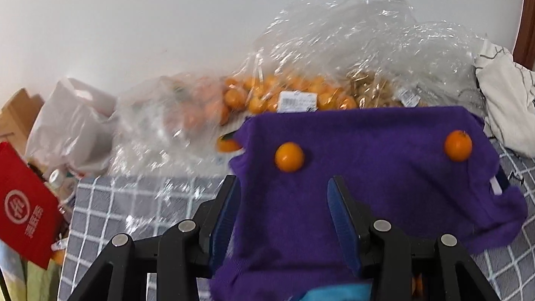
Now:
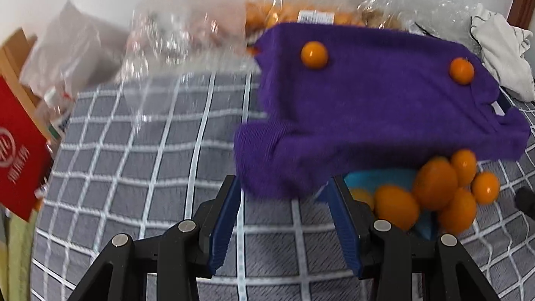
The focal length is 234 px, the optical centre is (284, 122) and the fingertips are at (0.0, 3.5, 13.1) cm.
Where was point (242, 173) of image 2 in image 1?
[213, 291]
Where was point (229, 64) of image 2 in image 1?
[208, 166]
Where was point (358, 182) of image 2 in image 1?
[314, 299]
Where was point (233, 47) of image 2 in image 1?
[214, 139]
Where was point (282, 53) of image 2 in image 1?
[254, 161]
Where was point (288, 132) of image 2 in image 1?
[246, 268]
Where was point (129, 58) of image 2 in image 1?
[118, 148]
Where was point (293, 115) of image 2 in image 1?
[262, 234]
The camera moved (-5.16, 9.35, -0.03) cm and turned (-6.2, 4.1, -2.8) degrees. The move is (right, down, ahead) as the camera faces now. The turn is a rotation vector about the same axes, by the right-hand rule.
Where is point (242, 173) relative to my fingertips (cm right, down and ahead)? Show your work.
Match in image 1: (213, 291)
Lens distortion: too large to triangulate
Depth by eye ≈ 17.7 cm
Right of the camera = (x − centre x) × depth / focal length = (242 − 284) × 17.7 / 234 = -3.2 cm
Down from the camera = (y − centre y) × depth / focal length = (173 − 122) × 17.7 / 234 = 3.9 cm
From the fingertips = (right, down, depth) − fingertips = (-3.2, 3.9, 17.7) − (0.0, 3.5, 13.1) = (-3.2, 0.4, 4.6) cm
Between the fingers? no
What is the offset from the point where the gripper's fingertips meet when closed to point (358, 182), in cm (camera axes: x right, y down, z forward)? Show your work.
Match in image 1: (314, 299)
Lens distortion: too large to triangulate
Depth by eye ≈ 18.6 cm
Right of the camera ≈ 6.2 cm
Down from the camera ≈ 5.1 cm
From the fingertips = (right, down, depth) − fingertips = (6.2, 5.1, 18.6) − (0.0, 3.5, 13.1) = (6.2, 1.6, 5.5) cm
Between the fingers? no
